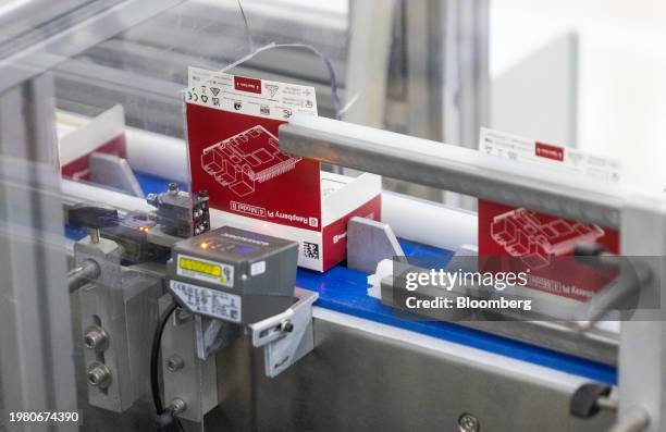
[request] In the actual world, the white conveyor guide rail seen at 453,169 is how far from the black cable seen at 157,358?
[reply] Approx. 238 millimeters.
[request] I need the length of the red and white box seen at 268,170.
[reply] Approx. 159 millimeters.
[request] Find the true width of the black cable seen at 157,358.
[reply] Approx. 6 millimeters.
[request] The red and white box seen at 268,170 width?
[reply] Approx. 97 millimeters.
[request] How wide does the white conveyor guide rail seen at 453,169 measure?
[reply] Approx. 26 millimeters.
